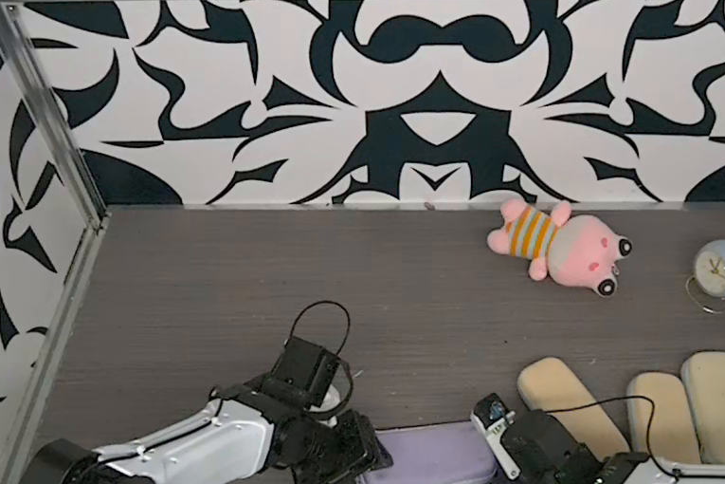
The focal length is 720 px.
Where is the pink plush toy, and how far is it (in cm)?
(582, 251), 109.1 cm
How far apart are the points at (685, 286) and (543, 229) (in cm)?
24.2
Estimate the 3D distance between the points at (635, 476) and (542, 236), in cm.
51.6
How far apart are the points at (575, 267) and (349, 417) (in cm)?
44.9
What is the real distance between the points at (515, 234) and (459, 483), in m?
0.413
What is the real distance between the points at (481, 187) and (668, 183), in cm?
32.4
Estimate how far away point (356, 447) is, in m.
0.807
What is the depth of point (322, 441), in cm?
78.3
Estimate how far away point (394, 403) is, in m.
1.005
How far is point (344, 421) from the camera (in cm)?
83.3
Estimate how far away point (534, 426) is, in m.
0.718
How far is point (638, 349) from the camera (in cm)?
103.6
